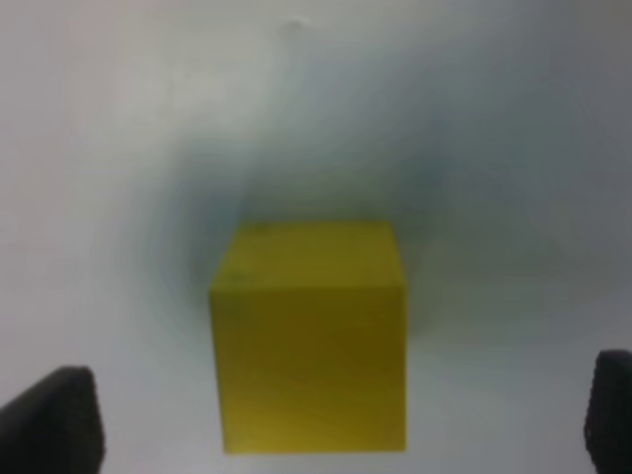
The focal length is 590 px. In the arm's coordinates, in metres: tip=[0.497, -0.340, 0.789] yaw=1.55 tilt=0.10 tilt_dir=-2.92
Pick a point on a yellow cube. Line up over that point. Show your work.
Yellow cube: pixel (311, 332)
Where the gripper would land: (337, 388)
Error right in the image ≈ -0.005 m
Error up in the image ≈ 0.013 m
Image right, in the arm's axes = (cos(yaw), sin(yaw)) = (cos(1.55), sin(1.55)) = (0.021, 1.000)
Image up, in the arm's axes = (-sin(yaw), cos(yaw)) = (-1.000, 0.021)
Move = error right · image right + error up · image up = -0.005 · (0.021, 1.000) + 0.013 · (-1.000, 0.021) = (-0.013, -0.005) m
Target = tip + move = (0.497, -0.340) + (-0.013, -0.005) = (0.484, -0.345) m
Distance to move = √((-0.013)² + (-0.005)²) = 0.014 m
Lined up before moving (within 0.02 m)? 0.014 < 0.02, so yes
